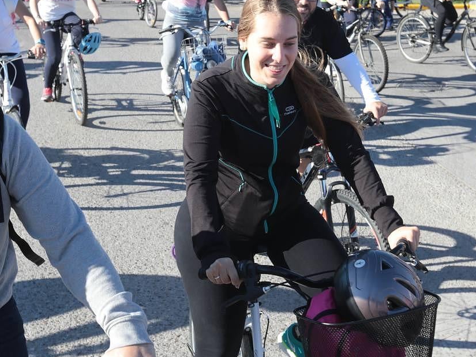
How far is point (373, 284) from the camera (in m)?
2.105
